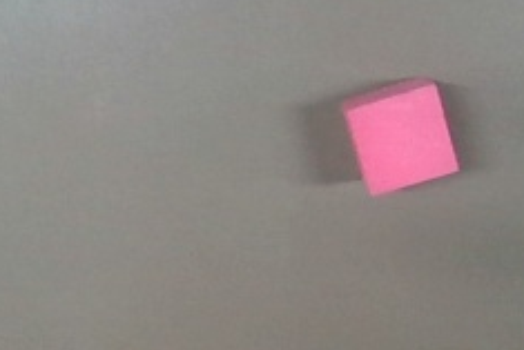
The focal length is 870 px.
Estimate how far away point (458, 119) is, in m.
0.612
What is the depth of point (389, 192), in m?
0.623
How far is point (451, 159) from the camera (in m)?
0.560
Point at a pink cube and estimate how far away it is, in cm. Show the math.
Position in the image: (398, 125)
Edges: (387, 88), (415, 184)
Apparent size = √((415 - 387)² + (184 - 88)²) = 100 px
Actual size ≈ 6.6 cm
Depth = focal length · actual size / apparent size = 870 · 6.6 / 100 = 57.4 cm
